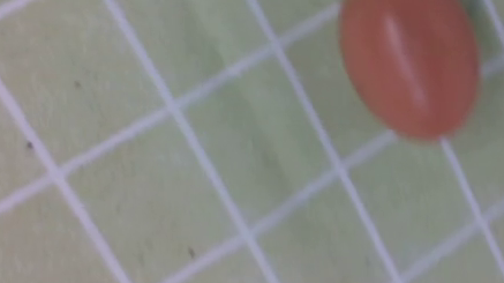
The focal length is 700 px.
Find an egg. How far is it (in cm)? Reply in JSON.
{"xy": [412, 49], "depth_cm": 21.6}
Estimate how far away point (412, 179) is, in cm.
26.6
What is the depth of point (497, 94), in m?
0.276
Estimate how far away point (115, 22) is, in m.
0.222
